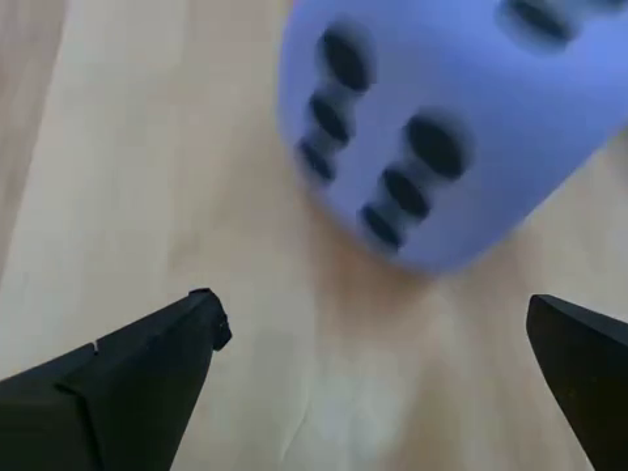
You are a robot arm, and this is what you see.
> Distance from camera to the point at (575, 344): does it exceed 0.2 m? Reply YES or NO.
NO.
> What's the range from the camera to the point at (173, 321)? Reply in plain English.
About 0.087 m from the camera.
> depth from camera for the point at (479, 415)
Reply in plain English.
It's about 0.128 m away.
